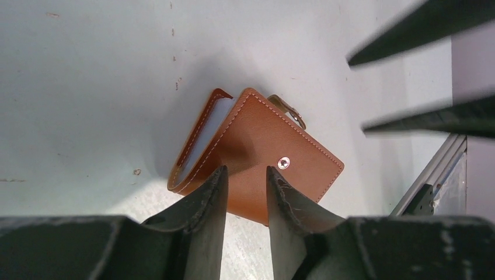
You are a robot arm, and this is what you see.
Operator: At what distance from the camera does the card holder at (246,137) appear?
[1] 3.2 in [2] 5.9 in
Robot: 2
